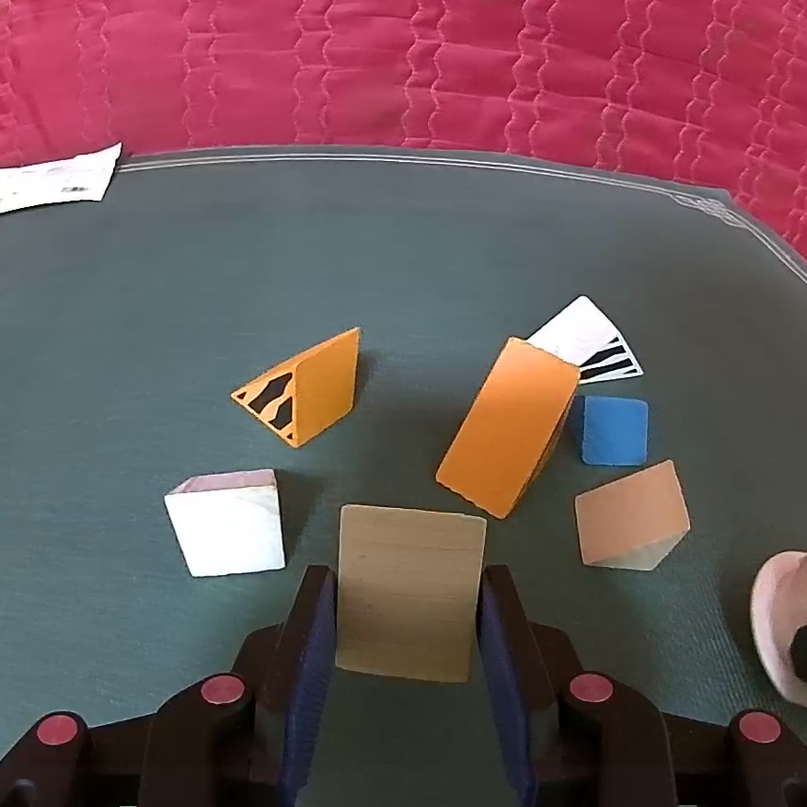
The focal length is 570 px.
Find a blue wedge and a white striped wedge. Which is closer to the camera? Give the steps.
Blue wedge: at (614, 429), depth ≈ 21.8 cm
White striped wedge: at (589, 344), depth ≈ 24.2 cm
Comparison: 21.8 < 24.2
Closer: blue wedge
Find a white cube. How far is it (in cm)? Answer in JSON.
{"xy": [227, 533], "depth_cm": 15.0}
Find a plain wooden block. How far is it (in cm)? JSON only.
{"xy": [409, 593], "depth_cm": 11.3}
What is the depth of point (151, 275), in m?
0.284
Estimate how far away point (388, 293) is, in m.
0.291
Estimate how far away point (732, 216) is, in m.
0.494
